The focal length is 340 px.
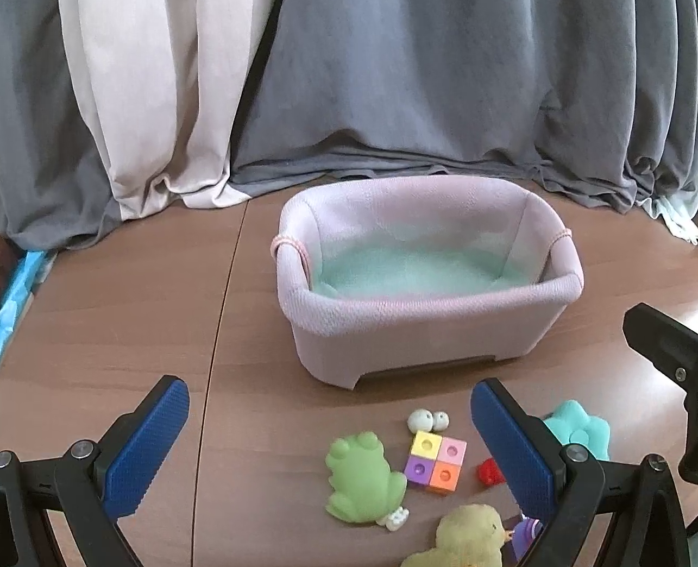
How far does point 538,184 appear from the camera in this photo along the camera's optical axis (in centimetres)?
53.1

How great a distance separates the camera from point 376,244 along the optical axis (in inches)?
12.12

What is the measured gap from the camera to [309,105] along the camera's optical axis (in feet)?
1.293

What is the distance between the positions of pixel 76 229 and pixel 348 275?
1.525 ft

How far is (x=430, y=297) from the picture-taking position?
0.317 metres

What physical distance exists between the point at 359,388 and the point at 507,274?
0.183 metres

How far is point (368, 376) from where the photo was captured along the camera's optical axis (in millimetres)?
264

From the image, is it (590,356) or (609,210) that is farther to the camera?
(609,210)

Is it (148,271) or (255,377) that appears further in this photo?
(148,271)

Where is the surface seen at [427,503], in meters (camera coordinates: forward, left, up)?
(0.201, -0.059, -0.159)

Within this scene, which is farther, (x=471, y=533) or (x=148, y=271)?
(x=148, y=271)

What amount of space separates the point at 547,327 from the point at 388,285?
15.4 cm

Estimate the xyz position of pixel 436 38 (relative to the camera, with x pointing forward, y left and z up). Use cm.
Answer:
(38.8, -13.6, 36.0)

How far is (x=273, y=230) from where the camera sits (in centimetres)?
43.5

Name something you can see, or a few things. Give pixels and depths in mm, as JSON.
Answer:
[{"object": "green frog", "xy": [363, 472], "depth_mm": 186}, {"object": "four-colour cube block", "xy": [436, 461], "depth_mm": 208}, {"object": "pink fabric basket", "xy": [436, 323], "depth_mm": 198}, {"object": "yellow chick", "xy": [461, 554], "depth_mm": 141}]

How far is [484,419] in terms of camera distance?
0.097m

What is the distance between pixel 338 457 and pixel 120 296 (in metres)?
0.336

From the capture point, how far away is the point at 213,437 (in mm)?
238
